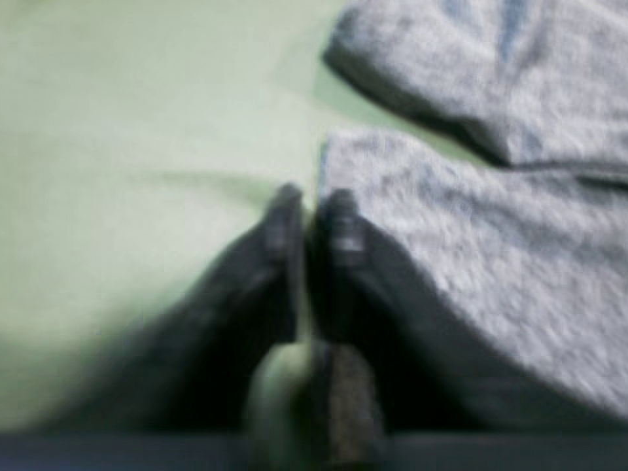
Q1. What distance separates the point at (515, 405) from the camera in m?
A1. about 0.050 metres

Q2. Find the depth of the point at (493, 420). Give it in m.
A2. about 0.047 metres

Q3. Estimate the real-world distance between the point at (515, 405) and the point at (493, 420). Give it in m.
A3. about 0.005 metres

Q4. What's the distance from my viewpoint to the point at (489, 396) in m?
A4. about 0.051 metres

